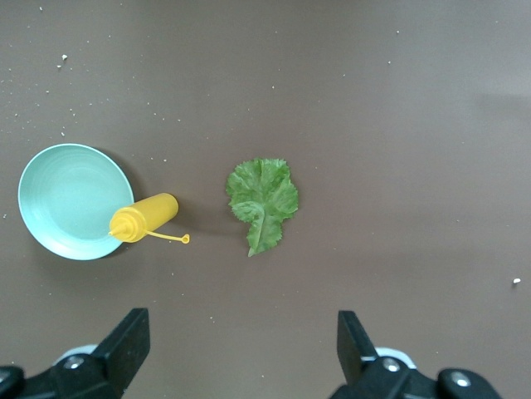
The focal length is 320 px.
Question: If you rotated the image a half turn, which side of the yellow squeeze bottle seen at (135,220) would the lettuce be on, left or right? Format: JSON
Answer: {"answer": "left"}

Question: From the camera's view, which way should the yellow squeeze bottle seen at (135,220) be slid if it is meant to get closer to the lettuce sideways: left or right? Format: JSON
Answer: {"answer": "right"}

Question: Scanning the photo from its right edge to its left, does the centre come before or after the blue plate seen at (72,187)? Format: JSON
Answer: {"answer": "before"}

